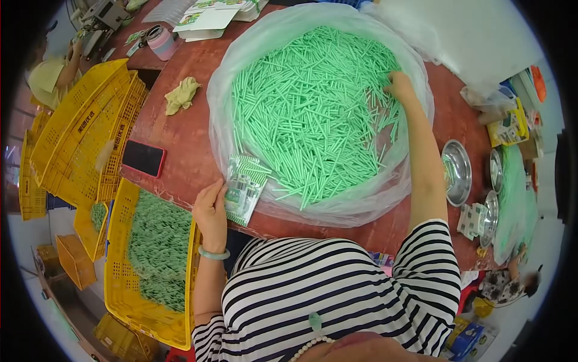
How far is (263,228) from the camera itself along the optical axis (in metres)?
0.40

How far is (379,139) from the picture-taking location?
0.43 metres

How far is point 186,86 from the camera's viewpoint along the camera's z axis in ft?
1.25

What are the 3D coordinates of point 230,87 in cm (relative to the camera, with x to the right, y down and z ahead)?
(-12.2, -19.1, 34.7)

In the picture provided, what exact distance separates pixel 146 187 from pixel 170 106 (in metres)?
0.22

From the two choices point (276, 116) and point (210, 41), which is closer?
point (276, 116)

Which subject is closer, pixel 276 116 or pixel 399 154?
pixel 276 116

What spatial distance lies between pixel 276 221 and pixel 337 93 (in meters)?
0.32

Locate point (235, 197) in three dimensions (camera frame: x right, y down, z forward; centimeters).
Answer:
(-11.4, 4.3, 38.6)

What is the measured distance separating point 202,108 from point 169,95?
0.12 metres

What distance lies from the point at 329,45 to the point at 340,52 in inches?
1.38

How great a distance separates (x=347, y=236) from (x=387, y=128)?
0.30m

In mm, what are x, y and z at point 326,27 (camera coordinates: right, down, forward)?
(112, -432, 399)

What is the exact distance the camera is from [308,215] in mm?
393

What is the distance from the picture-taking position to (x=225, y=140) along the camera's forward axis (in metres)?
0.38

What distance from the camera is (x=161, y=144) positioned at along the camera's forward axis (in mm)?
392

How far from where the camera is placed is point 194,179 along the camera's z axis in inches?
15.61

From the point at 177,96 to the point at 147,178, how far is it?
0.23 meters

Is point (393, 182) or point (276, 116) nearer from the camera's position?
point (276, 116)

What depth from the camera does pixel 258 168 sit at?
1.264 feet

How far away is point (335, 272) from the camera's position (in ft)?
0.76
